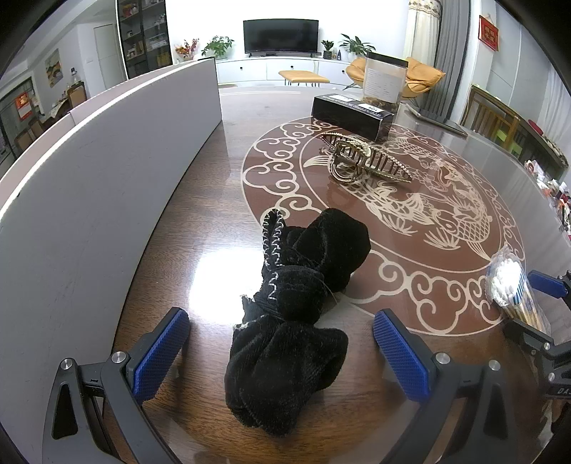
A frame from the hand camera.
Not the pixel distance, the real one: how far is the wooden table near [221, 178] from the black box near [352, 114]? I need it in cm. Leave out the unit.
18.9
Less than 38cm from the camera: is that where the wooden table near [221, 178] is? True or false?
true
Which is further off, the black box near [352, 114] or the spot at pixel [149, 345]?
black box near [352, 114]
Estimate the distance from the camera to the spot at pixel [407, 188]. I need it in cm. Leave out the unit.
18.7
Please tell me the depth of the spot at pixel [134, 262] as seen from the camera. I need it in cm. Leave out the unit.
13.0
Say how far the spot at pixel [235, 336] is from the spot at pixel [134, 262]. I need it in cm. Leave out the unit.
10.2
